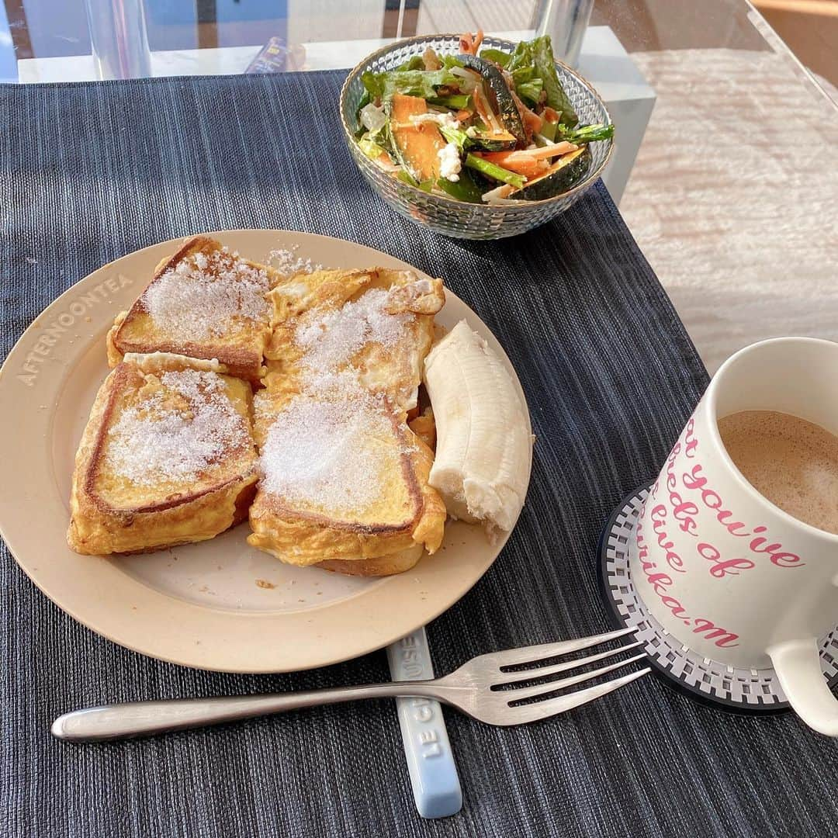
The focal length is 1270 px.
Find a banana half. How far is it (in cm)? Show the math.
Location: (478, 431)
Opposite edges: (459, 322), (494, 528)
Size in pixels = √((494 − 459)² + (528 − 322)²) = 209 px
Real size ≈ 7.5 cm
Distance from the camera = focal length × real size / size in pixels = 1270 × 7.5 / 209 = 45.6 cm
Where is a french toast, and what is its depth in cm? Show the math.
Location: (341, 480)
Opposite edges: (271, 388), (408, 567)
Size in pixels = √((408 − 271)² + (567 − 388)²) = 225 px
Real size ≈ 7.8 cm
Distance from the camera = focal length × real size / size in pixels = 1270 × 7.8 / 225 = 44.0 cm
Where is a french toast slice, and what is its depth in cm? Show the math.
Location: (163, 457)
Opposite edges: (97, 554), (223, 366)
Size in pixels = √((223 − 97)² + (554 − 366)²) = 226 px
Real size ≈ 7.8 cm
Distance from the camera = focal length × real size / size in pixels = 1270 × 7.8 / 226 = 43.8 cm
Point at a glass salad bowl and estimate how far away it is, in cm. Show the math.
Location: (446, 206)
Opposite edges: (341, 115), (589, 188)
Size in pixels = √((589 − 341)² + (188 − 115)²) = 259 px
Real size ≈ 11.0 cm
Distance from the camera = focal length × real size / size in pixels = 1270 × 11.0 / 259 = 53.9 cm
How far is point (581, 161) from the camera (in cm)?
55.9
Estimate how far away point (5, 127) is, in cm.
58.9
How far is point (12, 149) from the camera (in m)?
0.580
